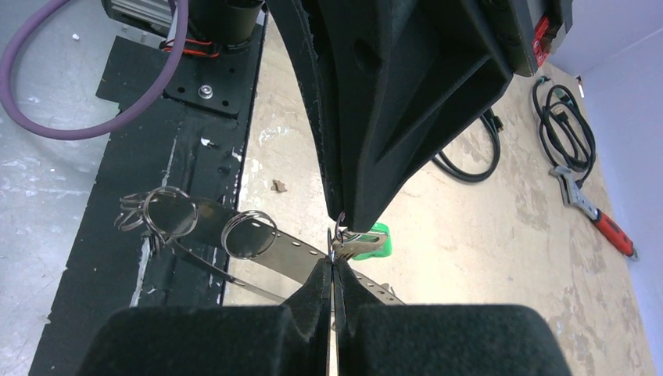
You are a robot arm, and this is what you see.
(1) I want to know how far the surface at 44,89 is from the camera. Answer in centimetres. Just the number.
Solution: 26.4
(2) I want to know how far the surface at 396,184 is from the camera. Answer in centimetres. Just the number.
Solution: 13.5
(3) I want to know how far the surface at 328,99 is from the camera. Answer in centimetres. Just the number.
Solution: 10.5
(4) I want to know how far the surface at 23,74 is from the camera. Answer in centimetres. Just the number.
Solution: 26.1
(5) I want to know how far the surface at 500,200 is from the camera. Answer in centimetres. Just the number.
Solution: 49.7
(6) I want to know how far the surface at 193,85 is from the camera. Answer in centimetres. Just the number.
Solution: 32.1
